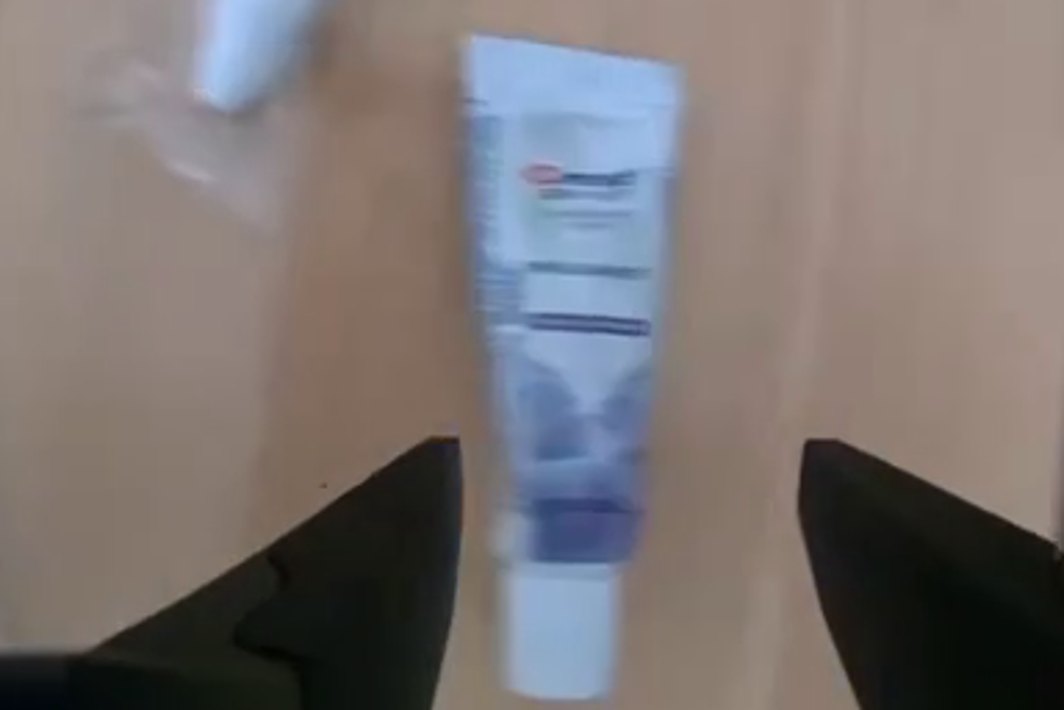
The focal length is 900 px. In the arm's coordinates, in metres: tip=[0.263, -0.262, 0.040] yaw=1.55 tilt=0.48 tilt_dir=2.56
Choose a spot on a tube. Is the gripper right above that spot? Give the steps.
Tube: pixel (569, 109)
Spot straight below the gripper: (572, 466)
Offset right in the picture ≈ 0.002 m
Offset up in the picture ≈ 0.058 m
Picture right, in the arm's axes = (cos(yaw), sin(yaw)) = (cos(1.55), sin(1.55)) = (0.021, 1.000)
Picture up, in the arm's axes = (-sin(yaw), cos(yaw)) = (-1.000, 0.021)
Move = offset right · picture right + offset up · picture up = 0.002 · (0.021, 1.000) + 0.058 · (-1.000, 0.021) = (-0.058, 0.003) m
Target = tip + move = (0.263, -0.262) + (-0.058, 0.003) = (0.205, -0.259) m
Distance to move = √((-0.058)² + 0.003²) = 0.058 m
Lined up (within 0.02 m)? 0.058 ≥ 0.02, so no
